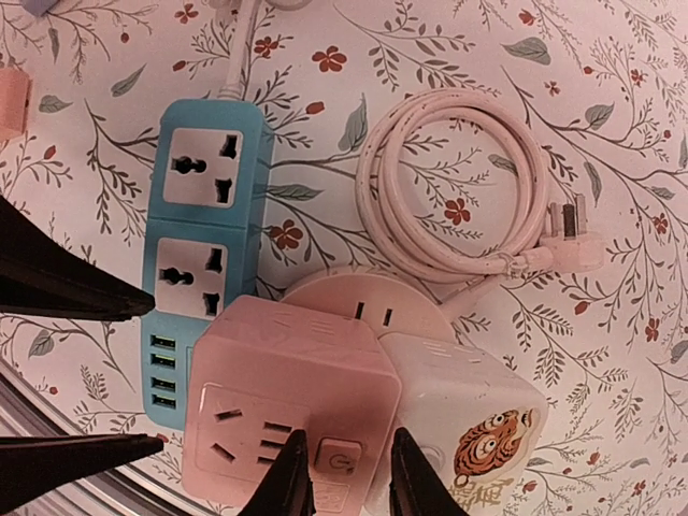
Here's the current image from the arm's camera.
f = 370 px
Operator: If the plug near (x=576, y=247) were slid straight up to the top edge of the photo, would it still be in the left half?
Robot: no
Operator: Relative to the gripper, which way, right or left in the camera view, is the plug's sideways misalignment?
Robot: right
Operator: Should the camera swing left or right to carry the blue power strip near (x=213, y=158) away from the centre of the view?
Robot: right
